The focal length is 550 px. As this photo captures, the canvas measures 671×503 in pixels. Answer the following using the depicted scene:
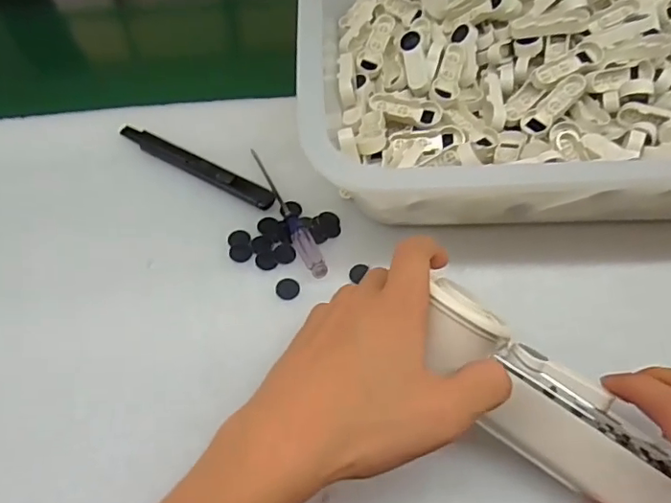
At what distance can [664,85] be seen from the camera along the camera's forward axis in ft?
1.284

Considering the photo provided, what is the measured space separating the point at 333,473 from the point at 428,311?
87 millimetres

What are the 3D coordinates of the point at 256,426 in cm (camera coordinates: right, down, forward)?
(-3.2, 7.1, 22.1)

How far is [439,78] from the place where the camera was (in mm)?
392

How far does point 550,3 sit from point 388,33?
119 millimetres

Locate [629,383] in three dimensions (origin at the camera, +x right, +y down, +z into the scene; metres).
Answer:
(0.136, 0.061, 0.265)

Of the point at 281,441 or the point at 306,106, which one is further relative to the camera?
the point at 306,106

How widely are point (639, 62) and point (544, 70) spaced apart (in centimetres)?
6.6

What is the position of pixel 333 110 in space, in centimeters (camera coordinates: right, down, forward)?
(-0.2, -9.7, 38.1)

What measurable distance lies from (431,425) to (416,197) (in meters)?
0.152

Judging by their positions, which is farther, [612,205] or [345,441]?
[612,205]

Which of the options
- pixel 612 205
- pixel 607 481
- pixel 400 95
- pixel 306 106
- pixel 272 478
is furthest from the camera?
pixel 400 95

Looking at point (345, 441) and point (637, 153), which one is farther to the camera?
point (637, 153)

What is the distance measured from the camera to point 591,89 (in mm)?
379

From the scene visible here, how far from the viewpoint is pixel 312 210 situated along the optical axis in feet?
1.251

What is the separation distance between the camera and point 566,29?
402 mm

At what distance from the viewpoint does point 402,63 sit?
15.68 inches

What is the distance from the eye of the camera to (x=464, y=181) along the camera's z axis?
330 millimetres

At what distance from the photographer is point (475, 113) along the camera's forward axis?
39.0 cm

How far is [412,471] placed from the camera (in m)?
0.286

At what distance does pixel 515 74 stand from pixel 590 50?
0.049 metres

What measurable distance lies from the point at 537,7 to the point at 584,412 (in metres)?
0.293

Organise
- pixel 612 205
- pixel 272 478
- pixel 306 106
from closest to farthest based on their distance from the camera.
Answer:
pixel 272 478 → pixel 306 106 → pixel 612 205
